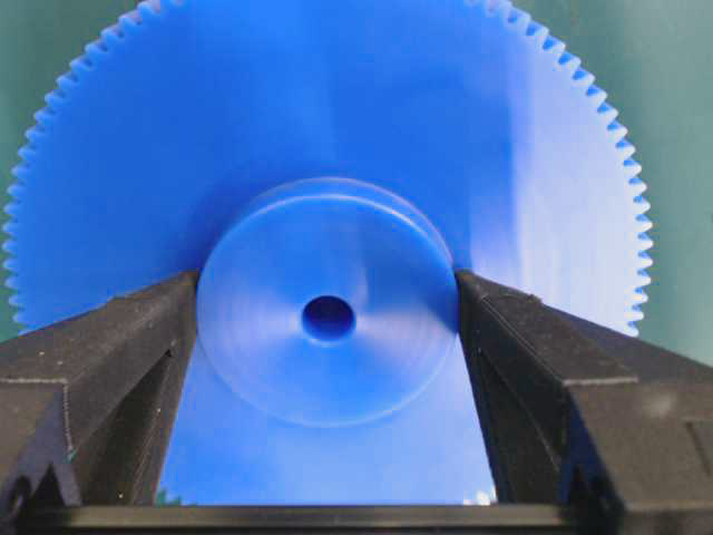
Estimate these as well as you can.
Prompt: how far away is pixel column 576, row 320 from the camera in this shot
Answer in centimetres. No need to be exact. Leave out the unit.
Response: 13

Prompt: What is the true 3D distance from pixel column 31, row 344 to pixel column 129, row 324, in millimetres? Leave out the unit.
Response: 17

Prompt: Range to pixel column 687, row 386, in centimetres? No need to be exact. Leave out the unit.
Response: 9

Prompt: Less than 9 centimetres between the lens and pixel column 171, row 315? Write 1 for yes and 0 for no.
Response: 0

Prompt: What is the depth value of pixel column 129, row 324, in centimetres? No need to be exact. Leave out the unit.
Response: 12

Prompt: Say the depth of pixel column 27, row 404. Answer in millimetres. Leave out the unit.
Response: 91

